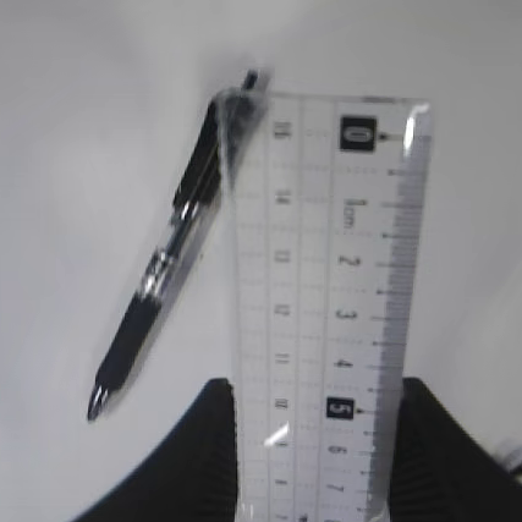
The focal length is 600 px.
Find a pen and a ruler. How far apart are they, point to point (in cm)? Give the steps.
Pen: pixel (198, 188), depth ≈ 22.9 cm
Ruler: pixel (327, 186), depth ≈ 8.9 cm
Offset across the image ≈ 5.0 cm
Depth offset = 22.9 - 8.9 = 14.0 cm
Straight-line distance = √(offset across the image² + depth offset²) = √(5.0² + 14.0²) = 14.9 cm
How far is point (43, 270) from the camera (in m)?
0.250
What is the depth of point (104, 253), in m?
0.246
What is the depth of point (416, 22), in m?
0.221
